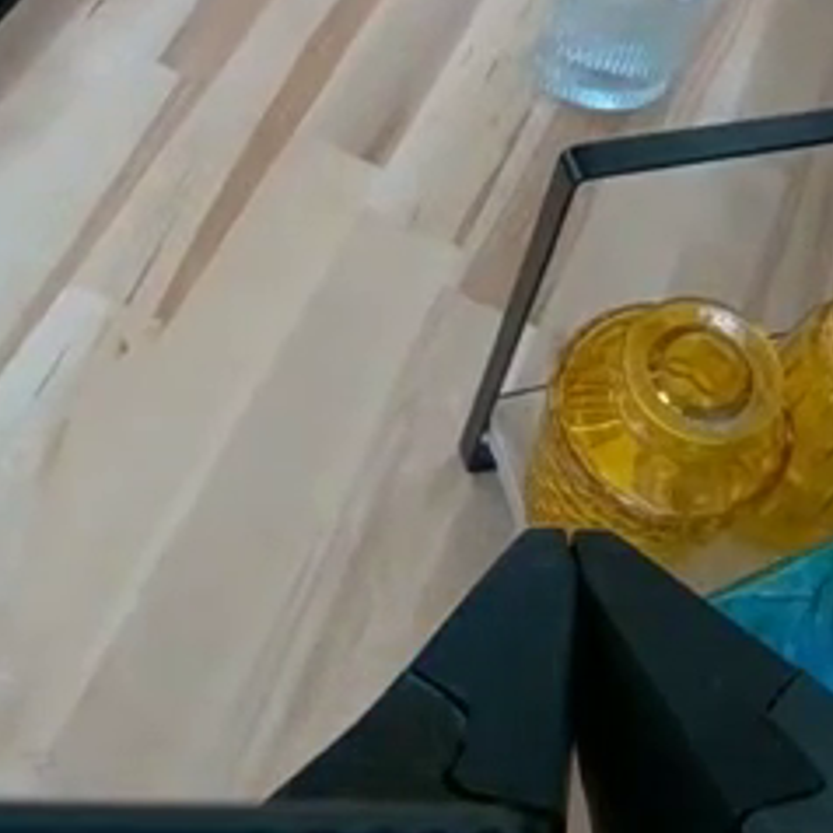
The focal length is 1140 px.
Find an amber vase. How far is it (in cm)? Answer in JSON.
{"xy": [659, 449], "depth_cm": 30.7}
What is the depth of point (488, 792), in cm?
5.9
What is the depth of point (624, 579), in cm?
9.1
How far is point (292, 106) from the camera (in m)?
0.509
